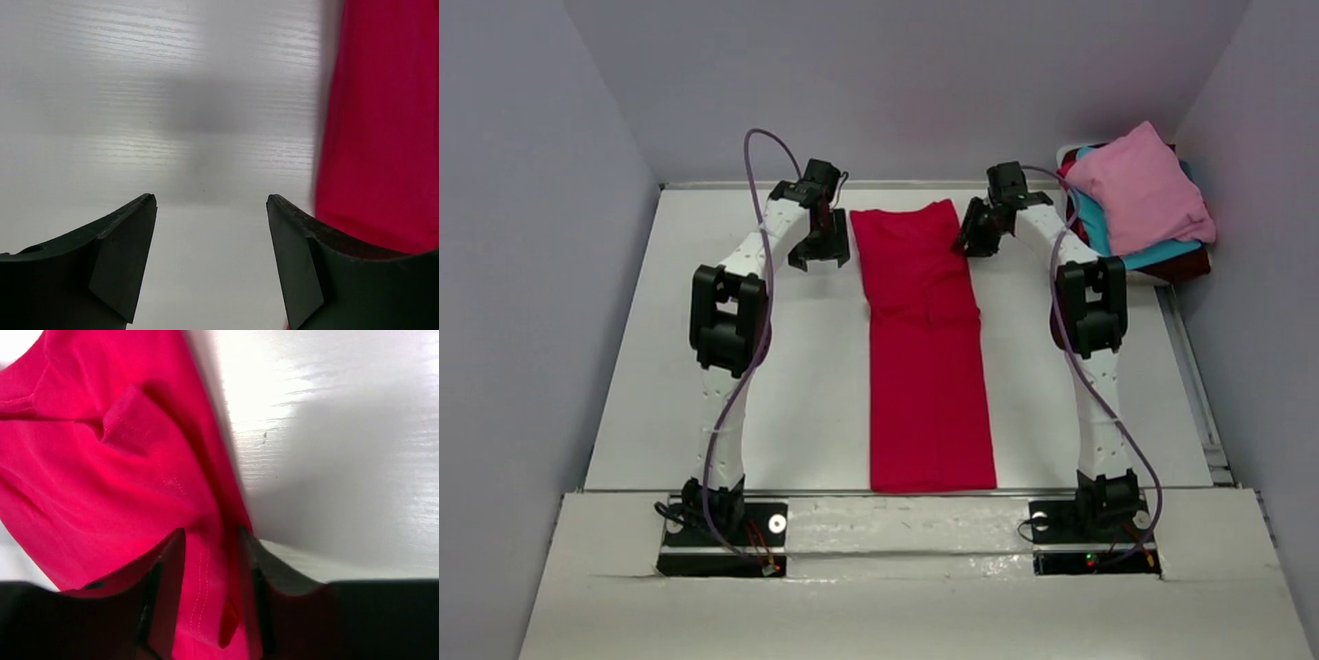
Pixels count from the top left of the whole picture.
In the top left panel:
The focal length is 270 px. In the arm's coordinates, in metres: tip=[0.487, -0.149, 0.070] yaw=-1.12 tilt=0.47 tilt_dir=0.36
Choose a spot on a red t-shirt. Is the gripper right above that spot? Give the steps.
Red t-shirt: pixel (377, 124)
Spot straight below the gripper: (210, 163)
Offset right in the picture ≈ 0.110 m
Offset up in the picture ≈ 0.030 m
Picture right, in the arm's axes = (cos(yaw), sin(yaw)) = (cos(-1.12), sin(-1.12)) = (0.436, -0.900)
Picture up, in the arm's axes = (-sin(yaw), cos(yaw)) = (0.900, 0.436)
Move = offset right · picture right + offset up · picture up = 0.110 · (0.436, -0.900) + 0.030 · (0.900, 0.436) = (0.075, -0.086) m
Target = tip + move = (0.487, -0.149) + (0.075, -0.086) = (0.562, -0.235) m
Length of the move = √(0.075² + (-0.086)²) = 0.114 m
Lined up (within 0.02 m)? 0.114 ≥ 0.02, so no
